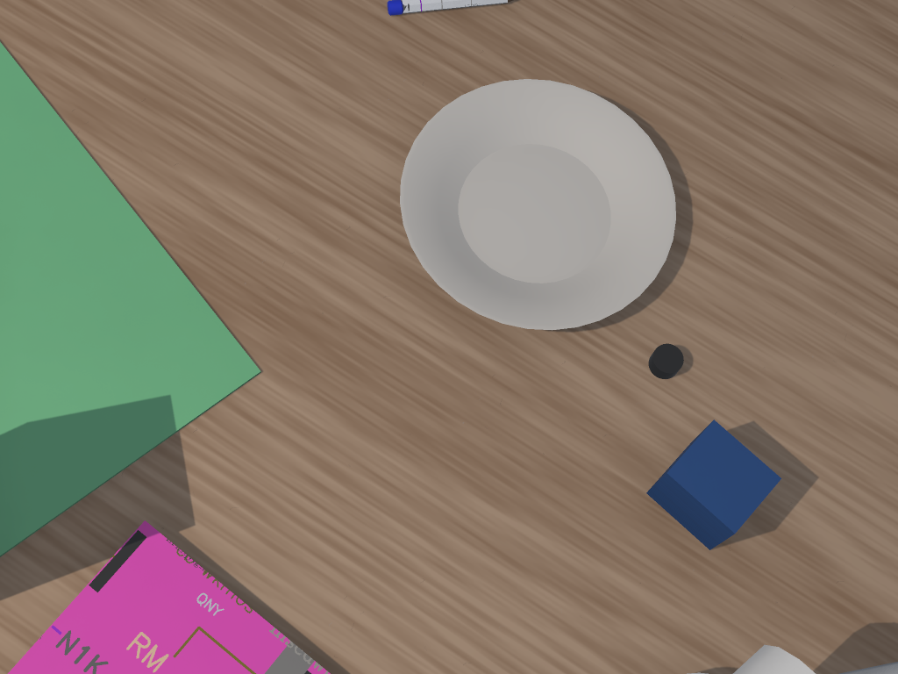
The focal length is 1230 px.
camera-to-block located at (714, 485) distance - 26.7 inches.
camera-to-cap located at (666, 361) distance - 29.2 inches.
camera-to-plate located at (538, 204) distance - 30.7 inches.
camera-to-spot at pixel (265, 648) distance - 26.0 inches.
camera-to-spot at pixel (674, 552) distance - 28.1 inches.
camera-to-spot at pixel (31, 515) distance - 27.0 inches.
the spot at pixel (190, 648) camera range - 25.9 inches.
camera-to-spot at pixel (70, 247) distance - 29.3 inches.
